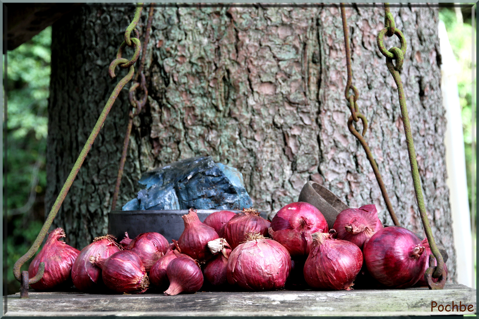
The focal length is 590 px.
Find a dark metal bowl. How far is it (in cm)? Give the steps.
Location: (153, 222)
Edge pixels: (108, 225), (265, 214)
Span in pixels = √((265 - 108)² + (225 - 214)²) = 157 px
True span ≈ 22.9 cm
Depth = focal length × true span / span in pixels = 590 × 22.9 / 157 = 86.1 cm
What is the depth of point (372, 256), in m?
0.71
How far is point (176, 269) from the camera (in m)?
0.70
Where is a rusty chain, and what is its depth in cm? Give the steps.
Location: (83, 156)
Edge pixels: (20, 297), (140, 3)
Span in pixels = √((140 - 20)² + (297 - 3)²) = 318 px
True span ≈ 42.1 cm
Depth = focal length × true span / span in pixels = 590 × 42.1 / 318 = 78.1 cm
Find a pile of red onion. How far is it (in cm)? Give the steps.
Location: (244, 256)
Edge pixels: (31, 265), (428, 247)
Span in pixels = √((428 - 31)² + (265 - 247)²) = 397 px
True span ≈ 50.0 cm
Depth = focal length × true span / span in pixels = 590 × 50.0 / 397 = 74.3 cm
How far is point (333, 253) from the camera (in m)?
0.70
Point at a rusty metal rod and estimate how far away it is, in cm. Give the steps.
Location: (409, 139)
Edge pixels: (384, 3), (438, 288)
Span in pixels = √((438 - 384)² + (288 - 3)²) = 290 px
True span ≈ 36.7 cm
Depth = focal length × true span / span in pixels = 590 × 36.7 / 290 = 74.7 cm
